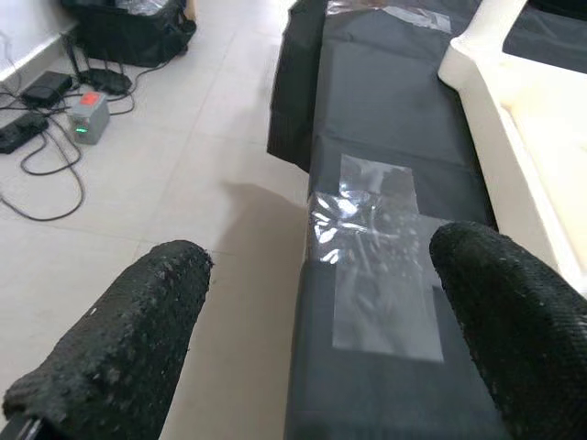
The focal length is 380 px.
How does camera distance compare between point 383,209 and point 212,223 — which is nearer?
point 383,209

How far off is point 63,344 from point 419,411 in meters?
0.192

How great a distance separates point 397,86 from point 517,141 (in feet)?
0.523

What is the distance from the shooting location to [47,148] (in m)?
1.195

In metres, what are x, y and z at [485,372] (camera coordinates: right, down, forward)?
(0.041, 0.034, 0.080)

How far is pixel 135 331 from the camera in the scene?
0.208ft

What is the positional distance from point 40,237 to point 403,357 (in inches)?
40.97

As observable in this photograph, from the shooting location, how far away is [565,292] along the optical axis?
0.216ft

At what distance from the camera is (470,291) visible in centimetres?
8.4

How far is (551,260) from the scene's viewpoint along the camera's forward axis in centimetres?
23.2

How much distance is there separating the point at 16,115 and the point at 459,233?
62.25 inches

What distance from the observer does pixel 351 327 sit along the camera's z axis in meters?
0.224

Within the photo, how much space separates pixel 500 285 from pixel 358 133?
0.300 m

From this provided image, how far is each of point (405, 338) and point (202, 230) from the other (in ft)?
3.068

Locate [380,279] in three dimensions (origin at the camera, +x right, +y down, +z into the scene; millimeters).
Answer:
(58, 41, 250)

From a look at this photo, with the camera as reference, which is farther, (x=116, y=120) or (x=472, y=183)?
(x=116, y=120)

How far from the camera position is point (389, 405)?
19.8 centimetres

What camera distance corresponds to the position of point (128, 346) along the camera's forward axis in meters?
0.061

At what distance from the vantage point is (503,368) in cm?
7.4

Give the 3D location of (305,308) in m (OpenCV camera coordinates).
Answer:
(0.007, 0.056, 0.230)

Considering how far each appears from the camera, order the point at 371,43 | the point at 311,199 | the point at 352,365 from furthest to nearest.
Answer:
1. the point at 371,43
2. the point at 311,199
3. the point at 352,365

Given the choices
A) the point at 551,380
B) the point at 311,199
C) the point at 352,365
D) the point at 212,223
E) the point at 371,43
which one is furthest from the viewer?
the point at 212,223
